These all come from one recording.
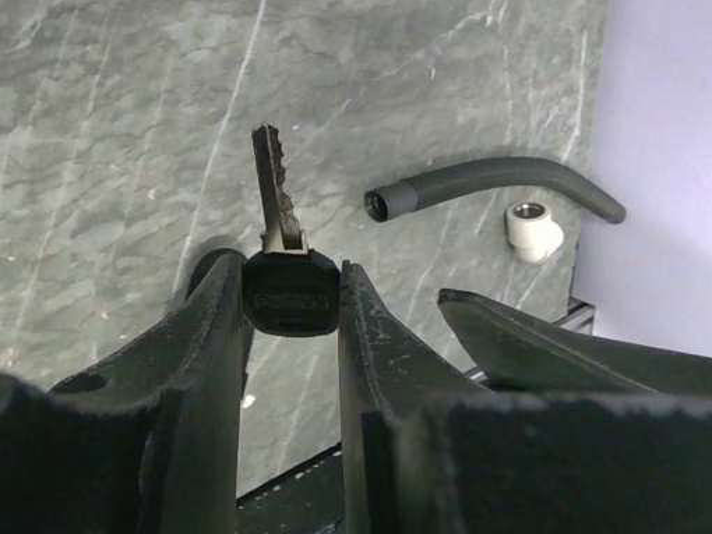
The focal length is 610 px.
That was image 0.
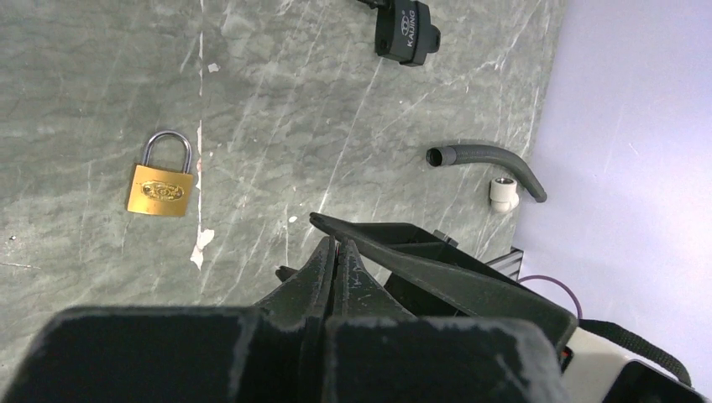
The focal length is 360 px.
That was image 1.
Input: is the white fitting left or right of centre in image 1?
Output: right
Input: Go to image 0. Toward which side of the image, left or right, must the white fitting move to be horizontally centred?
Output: left
